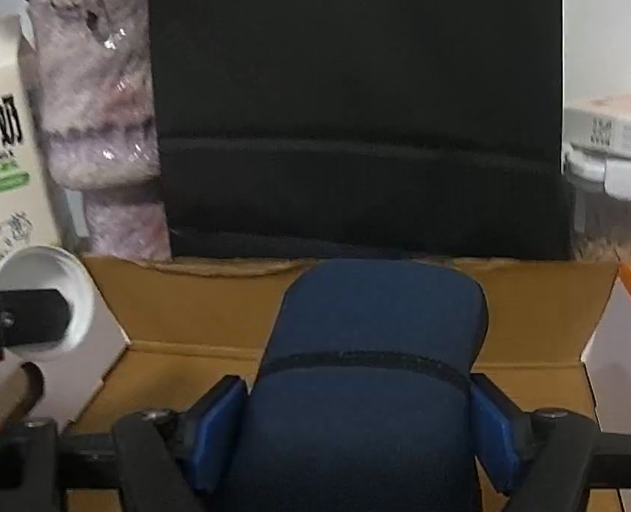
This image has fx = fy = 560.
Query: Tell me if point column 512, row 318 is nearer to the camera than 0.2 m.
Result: no
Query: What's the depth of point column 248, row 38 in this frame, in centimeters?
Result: 30.2 cm
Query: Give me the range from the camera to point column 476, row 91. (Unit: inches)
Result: 10.2 in
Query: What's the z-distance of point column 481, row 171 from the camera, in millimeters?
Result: 275 mm
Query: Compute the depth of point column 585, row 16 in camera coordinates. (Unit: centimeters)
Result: 31.4 cm
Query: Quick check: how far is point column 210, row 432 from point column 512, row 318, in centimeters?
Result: 22.5 cm
